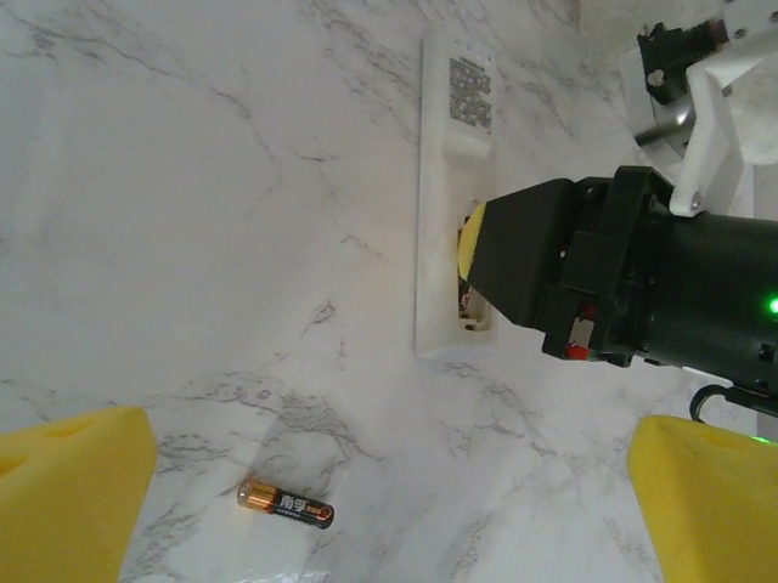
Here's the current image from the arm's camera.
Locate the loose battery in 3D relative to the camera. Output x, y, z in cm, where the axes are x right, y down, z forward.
-4.1, 8.5, 19.0
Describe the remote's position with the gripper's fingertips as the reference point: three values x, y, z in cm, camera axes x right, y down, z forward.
3.2, -8.5, 15.1
